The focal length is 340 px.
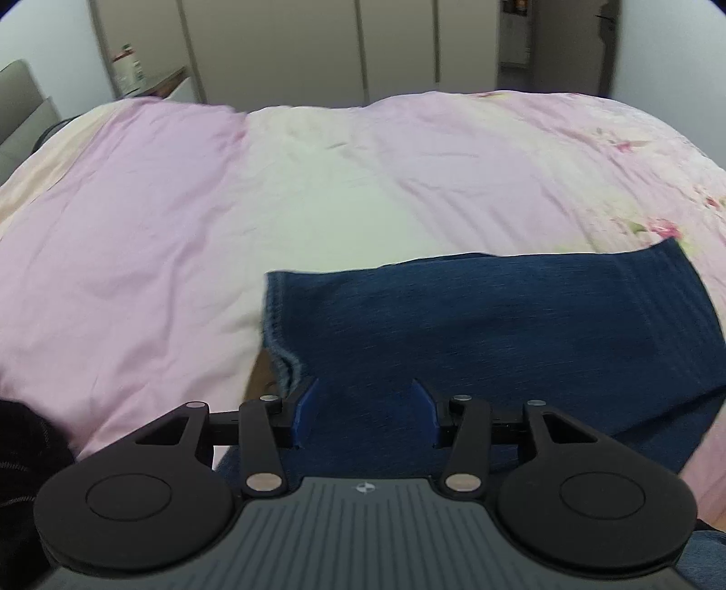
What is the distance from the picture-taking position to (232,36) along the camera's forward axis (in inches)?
45.96

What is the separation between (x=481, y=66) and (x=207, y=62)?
1509mm

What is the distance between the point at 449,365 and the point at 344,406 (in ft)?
0.28

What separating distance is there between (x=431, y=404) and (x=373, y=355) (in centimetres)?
15.9

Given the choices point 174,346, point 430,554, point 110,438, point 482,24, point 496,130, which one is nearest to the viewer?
point 430,554

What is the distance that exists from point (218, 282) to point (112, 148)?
0.46 metres

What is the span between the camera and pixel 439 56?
1.47 metres

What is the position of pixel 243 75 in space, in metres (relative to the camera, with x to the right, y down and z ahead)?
(-0.616, -1.159, 1.342)

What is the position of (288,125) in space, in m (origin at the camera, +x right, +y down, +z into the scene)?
(-0.161, -0.377, 0.629)

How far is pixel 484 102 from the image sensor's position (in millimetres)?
674

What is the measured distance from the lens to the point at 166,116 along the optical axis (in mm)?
577

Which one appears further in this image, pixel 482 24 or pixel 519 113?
pixel 482 24

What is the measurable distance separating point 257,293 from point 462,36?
6.294 feet

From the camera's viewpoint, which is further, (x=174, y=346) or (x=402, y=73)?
(x=402, y=73)

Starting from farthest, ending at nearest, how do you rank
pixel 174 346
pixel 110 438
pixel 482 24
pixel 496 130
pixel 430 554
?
pixel 482 24 > pixel 496 130 > pixel 174 346 > pixel 110 438 > pixel 430 554

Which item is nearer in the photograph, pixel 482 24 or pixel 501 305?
pixel 501 305

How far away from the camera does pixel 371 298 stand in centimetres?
29.0

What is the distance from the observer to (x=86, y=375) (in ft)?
0.85

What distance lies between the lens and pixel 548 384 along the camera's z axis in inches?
9.38

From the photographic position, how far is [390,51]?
141.0 centimetres

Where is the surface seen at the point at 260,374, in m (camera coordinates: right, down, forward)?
(-0.090, 0.059, 0.277)

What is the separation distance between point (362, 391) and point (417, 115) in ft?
2.03

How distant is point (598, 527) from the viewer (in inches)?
1.58
